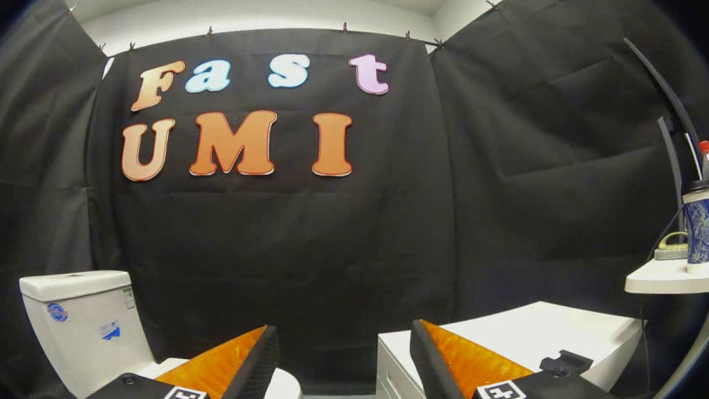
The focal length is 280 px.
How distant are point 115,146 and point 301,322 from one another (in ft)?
4.68

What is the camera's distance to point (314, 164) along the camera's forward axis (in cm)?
121.5

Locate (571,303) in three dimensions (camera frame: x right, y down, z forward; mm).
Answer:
(809, 415, 724)

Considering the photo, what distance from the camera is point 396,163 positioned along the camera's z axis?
1.28 meters

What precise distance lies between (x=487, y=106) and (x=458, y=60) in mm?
426

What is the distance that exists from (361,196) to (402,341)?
2.609ft

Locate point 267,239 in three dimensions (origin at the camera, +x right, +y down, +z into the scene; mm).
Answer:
(-369, 193, 1127)

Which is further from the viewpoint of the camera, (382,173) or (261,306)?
(382,173)

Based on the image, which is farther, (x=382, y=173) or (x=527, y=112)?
(x=382, y=173)

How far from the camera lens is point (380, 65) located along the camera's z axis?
4.442 ft

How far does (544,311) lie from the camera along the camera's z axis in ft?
1.93

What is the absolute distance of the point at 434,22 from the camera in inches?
81.78

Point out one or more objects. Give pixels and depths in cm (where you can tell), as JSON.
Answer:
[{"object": "white drawer cabinet", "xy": [533, 343], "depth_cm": 41.6}, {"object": "small white shelf", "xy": [678, 279]}]

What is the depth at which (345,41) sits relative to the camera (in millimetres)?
1357

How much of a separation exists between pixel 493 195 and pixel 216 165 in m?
1.22

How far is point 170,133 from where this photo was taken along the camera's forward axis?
1.11 metres

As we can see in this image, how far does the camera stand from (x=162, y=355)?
0.97m
